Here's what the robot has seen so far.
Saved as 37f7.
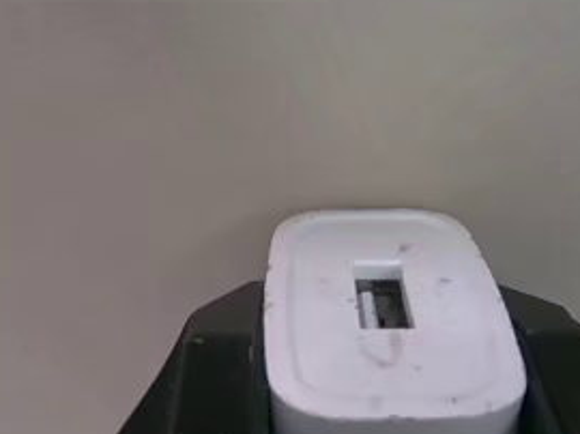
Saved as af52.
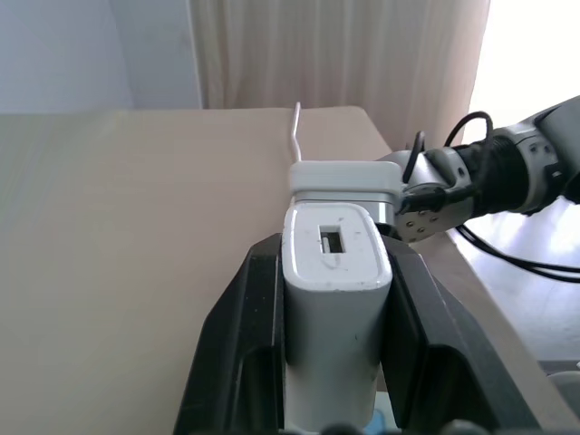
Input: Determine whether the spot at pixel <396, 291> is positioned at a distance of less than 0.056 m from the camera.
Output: No.
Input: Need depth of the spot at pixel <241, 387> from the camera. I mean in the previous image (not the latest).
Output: About 0.074 m.
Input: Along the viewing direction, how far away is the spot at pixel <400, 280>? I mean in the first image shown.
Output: About 0.086 m.
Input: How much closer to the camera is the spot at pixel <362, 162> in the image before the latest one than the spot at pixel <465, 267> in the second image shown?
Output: 0.185 m.
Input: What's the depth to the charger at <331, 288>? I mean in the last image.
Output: About 0.068 m.
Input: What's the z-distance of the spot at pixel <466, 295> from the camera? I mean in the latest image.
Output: About 0.258 m.
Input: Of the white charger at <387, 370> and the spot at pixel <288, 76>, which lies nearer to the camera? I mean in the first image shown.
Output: The white charger at <387, 370>.
